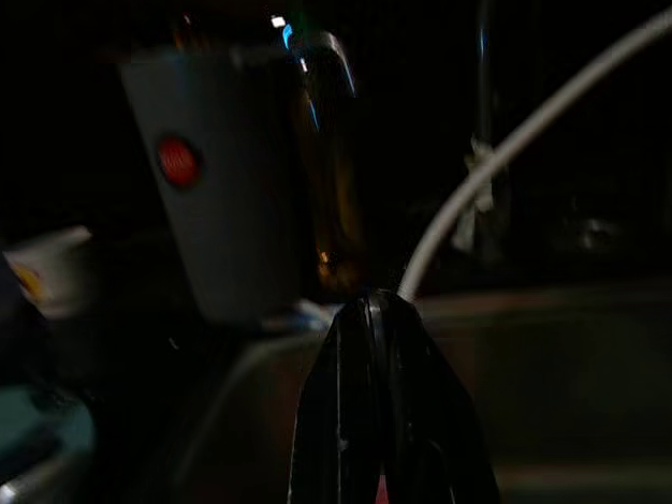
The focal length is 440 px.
Prompt: hey which is further back, the spot at (176, 491) or the spot at (203, 279)
Response: The spot at (203, 279).

Prompt: in the picture how much farther away the spot at (1, 324) is than the spot at (585, 317)
Round it.
Response: Approx. 4 in.

Prompt: Along the viewing direction, how far away is the spot at (572, 324)? Round it.
Response: Approx. 15 in.

Prompt: What distance separates the spot at (93, 247) from the camera? Round it.
Response: Approx. 20 in.

Prompt: Calculate the distance from the spot at (93, 247) to the spot at (193, 26). Round it.
Response: Approx. 11 in.

Prompt: How far into the scene is the spot at (193, 26), counting from the camera? Round it.
Response: Approx. 17 in.

